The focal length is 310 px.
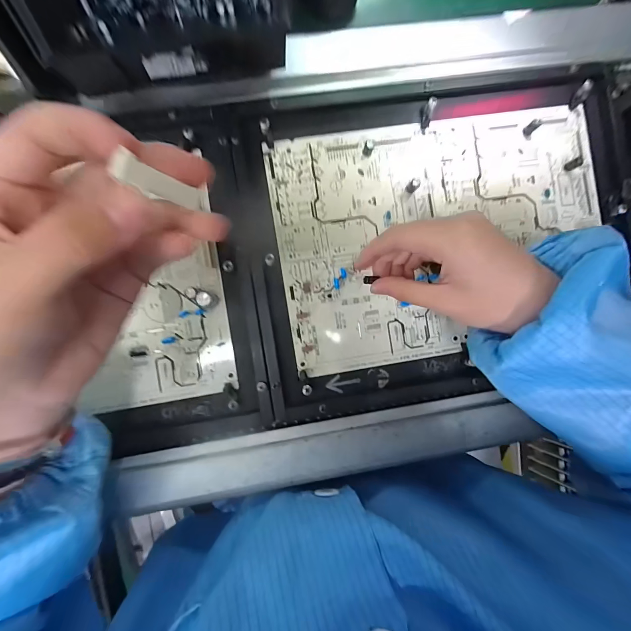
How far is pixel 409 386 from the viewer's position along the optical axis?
26.8 centimetres

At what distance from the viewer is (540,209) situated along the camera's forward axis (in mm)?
275

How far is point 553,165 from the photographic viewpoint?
274mm

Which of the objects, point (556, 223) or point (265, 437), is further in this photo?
point (556, 223)

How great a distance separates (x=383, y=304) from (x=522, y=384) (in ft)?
0.371

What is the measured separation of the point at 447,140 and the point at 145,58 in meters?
0.231

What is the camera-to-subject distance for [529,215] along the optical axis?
274mm

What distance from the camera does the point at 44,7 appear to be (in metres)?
0.202

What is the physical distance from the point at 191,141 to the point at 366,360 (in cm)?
22.7

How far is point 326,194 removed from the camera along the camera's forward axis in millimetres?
262

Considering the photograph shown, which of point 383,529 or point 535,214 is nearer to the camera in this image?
point 383,529

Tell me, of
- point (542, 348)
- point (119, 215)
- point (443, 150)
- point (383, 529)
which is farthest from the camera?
point (443, 150)

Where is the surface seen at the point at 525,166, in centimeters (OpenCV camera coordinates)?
(18.6, -13.1, 27.4)

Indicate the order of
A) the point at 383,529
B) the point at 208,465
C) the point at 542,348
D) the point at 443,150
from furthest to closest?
the point at 443,150 > the point at 208,465 > the point at 383,529 > the point at 542,348

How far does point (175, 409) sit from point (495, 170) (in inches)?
13.36

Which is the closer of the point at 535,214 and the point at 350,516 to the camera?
the point at 350,516

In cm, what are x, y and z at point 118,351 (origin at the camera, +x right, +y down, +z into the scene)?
(-15.6, 2.9, 24.6)

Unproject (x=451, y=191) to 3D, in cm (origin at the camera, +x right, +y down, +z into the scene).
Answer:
(11.8, -10.7, 26.9)

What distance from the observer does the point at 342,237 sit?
0.262 meters

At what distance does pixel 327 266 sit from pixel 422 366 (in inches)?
4.64

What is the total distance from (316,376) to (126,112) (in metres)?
0.246

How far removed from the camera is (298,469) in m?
0.253

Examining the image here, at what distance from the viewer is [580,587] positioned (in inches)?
7.10
